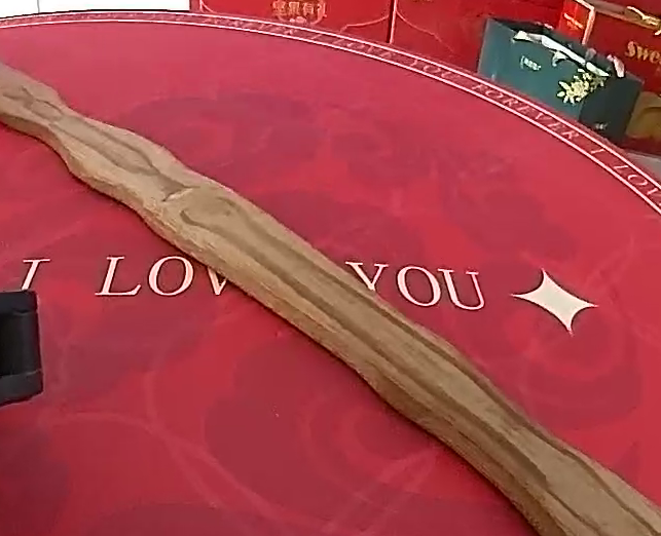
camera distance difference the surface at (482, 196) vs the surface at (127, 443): 10.6 centimeters
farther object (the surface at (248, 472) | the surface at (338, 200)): the surface at (338, 200)
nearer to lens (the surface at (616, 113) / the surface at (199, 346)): the surface at (199, 346)
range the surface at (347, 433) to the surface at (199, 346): 4.5 centimeters
